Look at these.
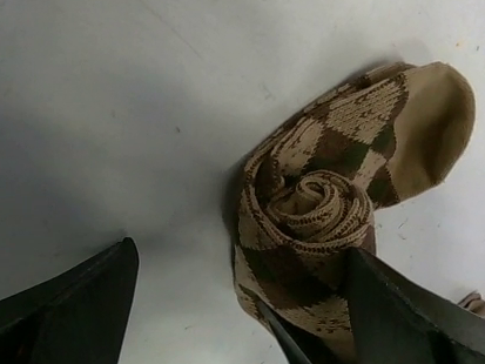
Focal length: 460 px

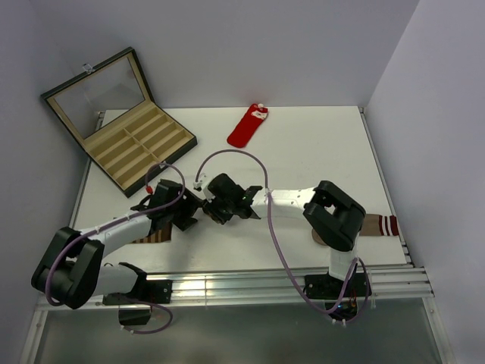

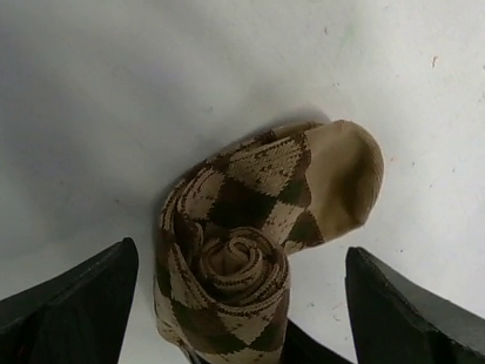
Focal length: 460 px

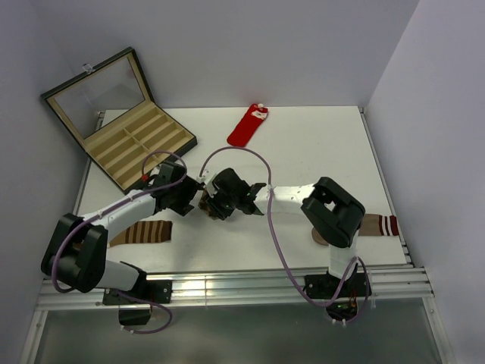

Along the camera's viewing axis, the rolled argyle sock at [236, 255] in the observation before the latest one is 0.171 m out.
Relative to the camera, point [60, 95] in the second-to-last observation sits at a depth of 0.143 m.
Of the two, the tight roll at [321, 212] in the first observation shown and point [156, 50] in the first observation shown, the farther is the tight roll at [321, 212] in the first observation shown.
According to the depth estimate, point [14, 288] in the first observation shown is 0.134 m from the camera.
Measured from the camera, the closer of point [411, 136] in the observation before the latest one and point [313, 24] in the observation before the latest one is point [313, 24] in the observation before the latest one.
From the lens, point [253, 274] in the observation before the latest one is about 0.167 m away.
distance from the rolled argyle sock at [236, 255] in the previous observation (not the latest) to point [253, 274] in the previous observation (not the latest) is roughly 0.010 m
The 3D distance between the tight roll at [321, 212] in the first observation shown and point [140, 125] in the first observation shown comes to 0.064 m.
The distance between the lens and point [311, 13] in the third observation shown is 0.174 m.
